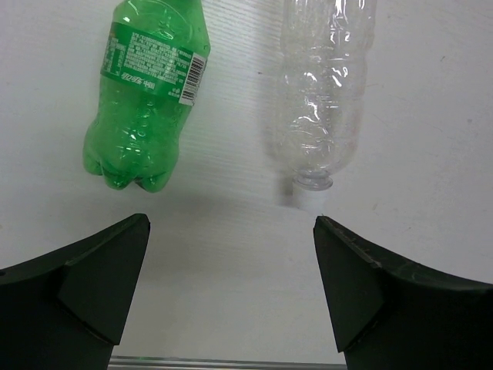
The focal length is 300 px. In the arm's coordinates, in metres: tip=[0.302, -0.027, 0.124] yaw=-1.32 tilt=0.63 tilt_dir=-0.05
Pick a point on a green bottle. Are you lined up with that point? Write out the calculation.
Green bottle: at (158, 48)
Going straight down, the gripper lands at: (207, 169)
Offset right in the image ≈ -0.031 m
Offset up in the image ≈ 0.086 m
Image right, in the arm's axes = (cos(yaw), sin(yaw)) = (cos(-1.32), sin(-1.32)) = (0.248, -0.969)
Image up, in the arm's axes = (-sin(yaw), cos(yaw)) = (0.969, 0.248)
Move = offset right × image right + offset up × image up = -0.031 × (0.248, -0.969) + 0.086 × (0.969, 0.248) = (0.076, 0.051) m
New position = tip + move = (0.302, -0.027) + (0.076, 0.051) = (0.378, 0.024) m
Length of the move = √(0.076² + 0.051²) = 0.092 m
Lined up (within 0.02 m)? 0.092 ≥ 0.02, so no
